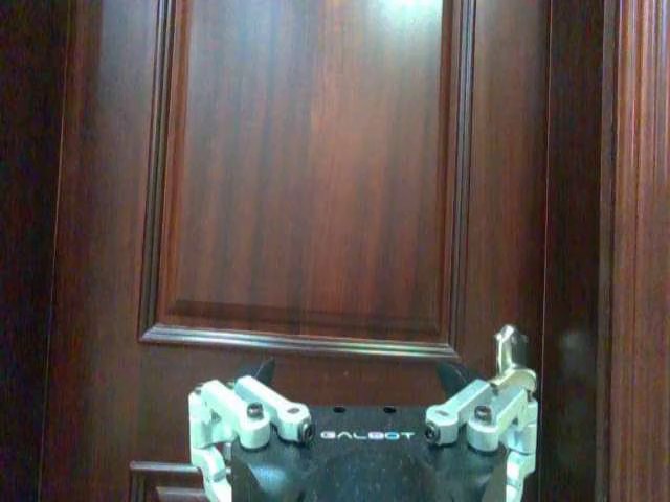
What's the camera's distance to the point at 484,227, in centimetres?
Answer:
about 51.8 centimetres
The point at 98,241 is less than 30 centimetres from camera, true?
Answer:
no
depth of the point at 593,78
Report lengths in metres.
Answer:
about 0.446 metres
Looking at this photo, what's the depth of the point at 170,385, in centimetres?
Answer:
about 49.1 centimetres
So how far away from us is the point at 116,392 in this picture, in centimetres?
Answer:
about 48.9 centimetres
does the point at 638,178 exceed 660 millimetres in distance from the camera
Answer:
no
